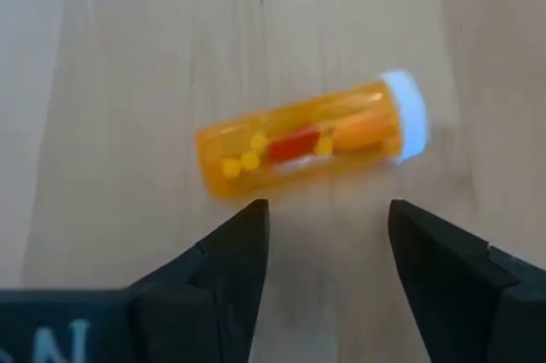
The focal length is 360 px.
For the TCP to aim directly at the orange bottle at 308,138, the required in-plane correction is 7 mm left and 26 mm up.
